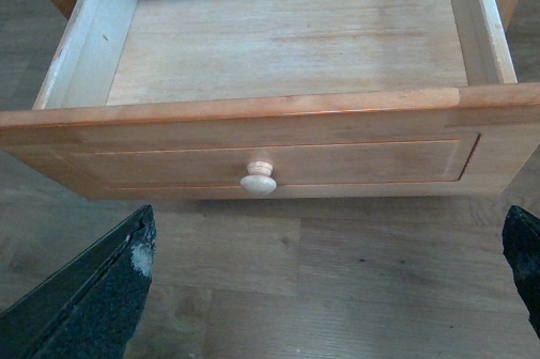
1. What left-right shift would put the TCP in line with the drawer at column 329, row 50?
Right: 3.1 centimetres
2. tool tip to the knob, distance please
~18.9 centimetres
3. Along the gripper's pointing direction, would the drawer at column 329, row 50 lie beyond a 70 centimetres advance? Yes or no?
No
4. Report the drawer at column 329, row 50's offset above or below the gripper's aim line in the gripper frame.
Down: 7.0 centimetres
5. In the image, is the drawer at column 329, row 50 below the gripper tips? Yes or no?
No
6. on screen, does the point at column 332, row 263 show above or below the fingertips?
Below
